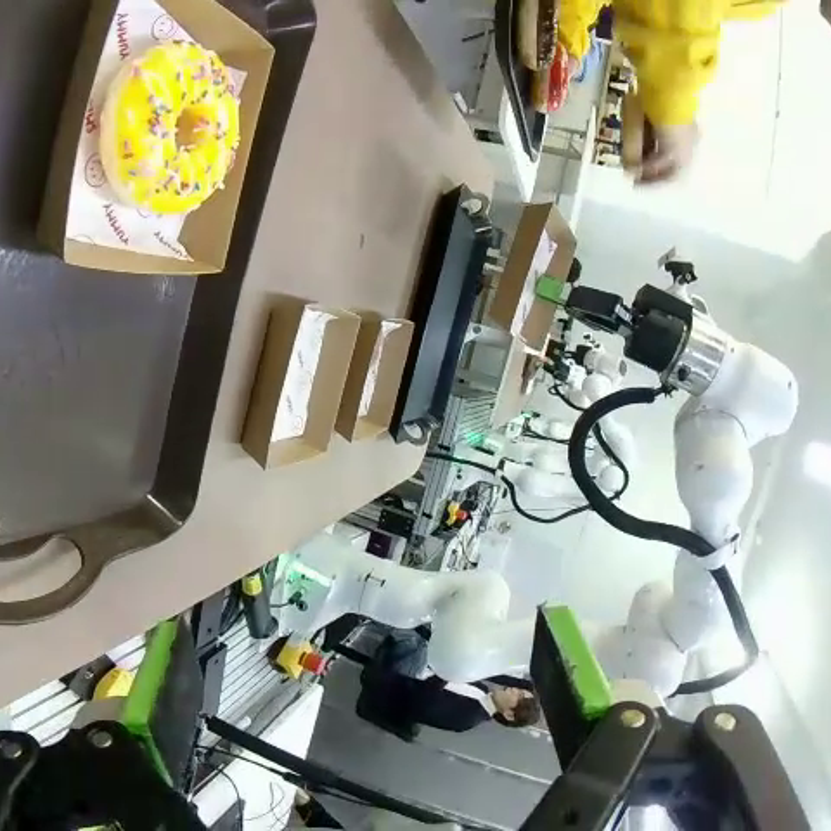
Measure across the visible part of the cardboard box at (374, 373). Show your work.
Physical span ~ 14.5 cm
Edge pixels: (360, 438), (387, 320)
Span in the image = sqrt((387 - 360)**2 + (438 - 320)**2) = 121 px
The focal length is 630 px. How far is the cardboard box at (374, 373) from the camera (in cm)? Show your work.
Depth = focal length * physical span / span in the image = 630 * 14.5 / 121 = 75.5 cm
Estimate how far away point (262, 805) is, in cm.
112.4
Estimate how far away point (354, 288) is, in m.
0.65
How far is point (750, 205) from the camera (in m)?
3.58
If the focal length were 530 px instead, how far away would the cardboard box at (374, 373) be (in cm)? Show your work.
Depth = focal length * physical span / span in the image = 530 * 14.5 / 121 = 63.5 cm
